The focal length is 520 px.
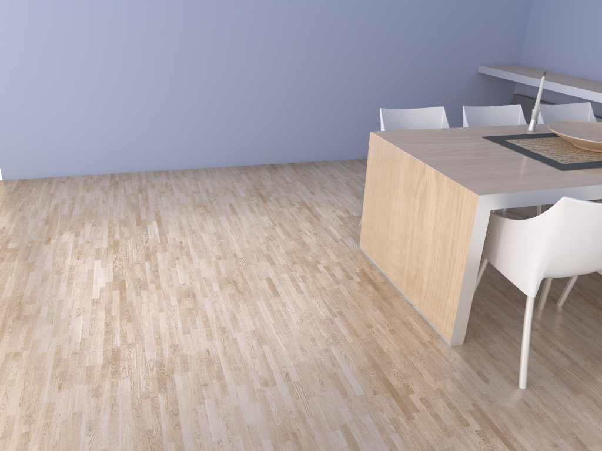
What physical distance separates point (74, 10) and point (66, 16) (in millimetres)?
72

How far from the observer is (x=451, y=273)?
2.25 meters

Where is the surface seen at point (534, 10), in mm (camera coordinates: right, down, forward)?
(2128, -1957, 4748)

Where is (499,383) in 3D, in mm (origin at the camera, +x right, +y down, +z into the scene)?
(801, 637, 2104)

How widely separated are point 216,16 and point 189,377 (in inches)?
115

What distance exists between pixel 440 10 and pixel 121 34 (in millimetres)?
2657

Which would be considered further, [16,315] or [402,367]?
[16,315]

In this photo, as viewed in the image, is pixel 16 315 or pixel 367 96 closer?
pixel 16 315

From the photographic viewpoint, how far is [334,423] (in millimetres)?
1876

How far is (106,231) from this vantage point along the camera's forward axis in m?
3.25

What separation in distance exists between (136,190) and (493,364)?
2.79 m

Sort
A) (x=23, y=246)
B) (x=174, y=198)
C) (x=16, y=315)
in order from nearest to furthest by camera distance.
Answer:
(x=16, y=315), (x=23, y=246), (x=174, y=198)

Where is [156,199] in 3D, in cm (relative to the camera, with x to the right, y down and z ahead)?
(-104, -19, 376)

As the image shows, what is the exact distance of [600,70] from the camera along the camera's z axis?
4146 mm

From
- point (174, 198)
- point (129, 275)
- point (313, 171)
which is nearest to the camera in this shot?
point (129, 275)

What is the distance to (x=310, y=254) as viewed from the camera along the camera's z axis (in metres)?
3.06

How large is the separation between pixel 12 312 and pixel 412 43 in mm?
3739

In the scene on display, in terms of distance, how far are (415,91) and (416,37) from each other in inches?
18.3

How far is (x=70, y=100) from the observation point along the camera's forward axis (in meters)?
3.91

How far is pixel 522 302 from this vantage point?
2.68 meters

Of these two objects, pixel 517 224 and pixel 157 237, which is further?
pixel 157 237

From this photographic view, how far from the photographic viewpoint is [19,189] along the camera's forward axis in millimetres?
3821

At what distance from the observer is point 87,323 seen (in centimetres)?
237
